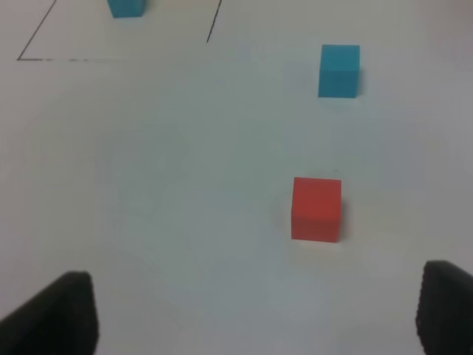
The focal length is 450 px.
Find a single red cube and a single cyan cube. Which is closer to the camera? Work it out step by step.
Single red cube: at (315, 210), depth ≈ 37.1 cm
Single cyan cube: at (339, 71), depth ≈ 47.0 cm
Comparison: 37.1 < 47.0
Answer: single red cube
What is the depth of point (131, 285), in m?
0.384
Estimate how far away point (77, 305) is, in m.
0.107
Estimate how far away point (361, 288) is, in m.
0.369
